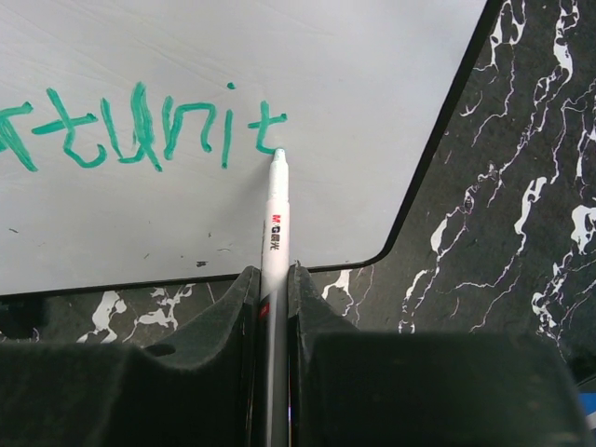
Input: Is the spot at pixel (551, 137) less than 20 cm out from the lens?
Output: Nope.
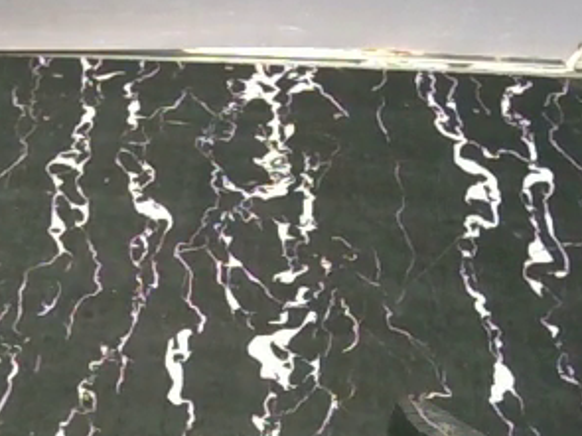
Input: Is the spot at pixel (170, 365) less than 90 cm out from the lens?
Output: Yep.
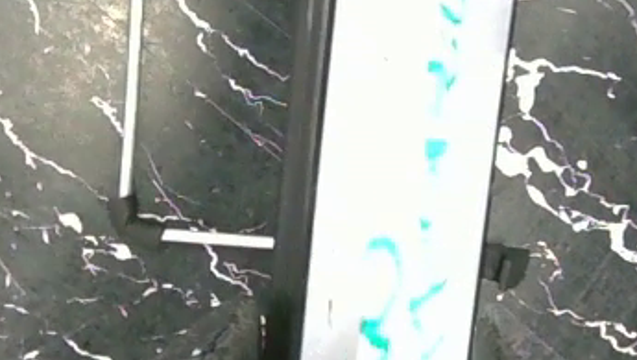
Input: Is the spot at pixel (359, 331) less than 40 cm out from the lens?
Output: Yep.
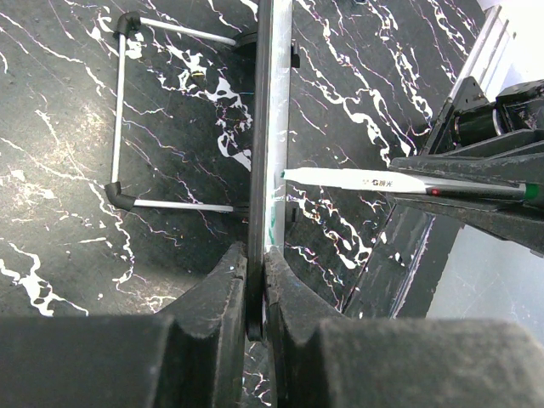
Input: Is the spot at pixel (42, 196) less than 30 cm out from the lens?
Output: Yep.
